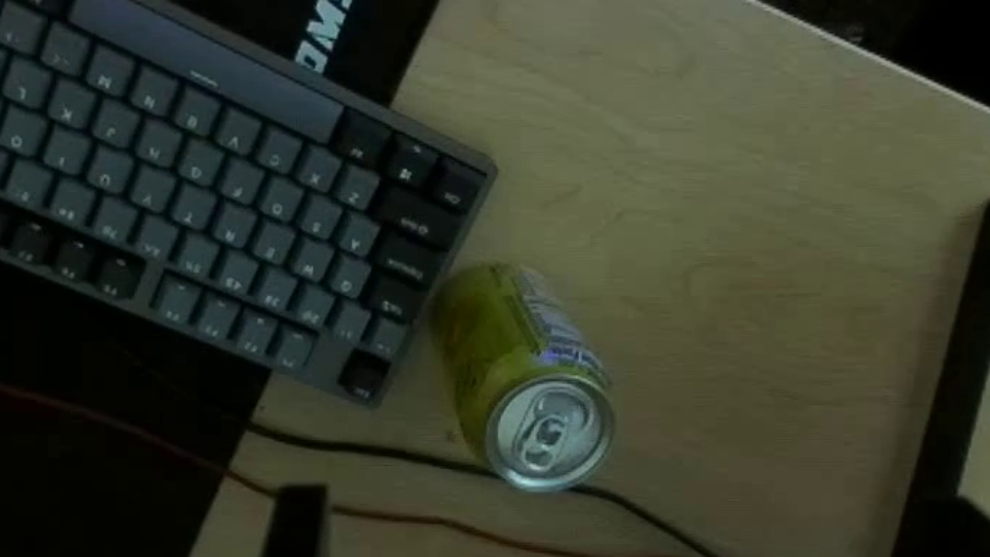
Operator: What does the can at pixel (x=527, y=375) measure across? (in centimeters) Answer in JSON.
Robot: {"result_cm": 6.5}
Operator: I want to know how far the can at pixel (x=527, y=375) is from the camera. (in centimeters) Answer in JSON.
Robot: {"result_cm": 42.9}
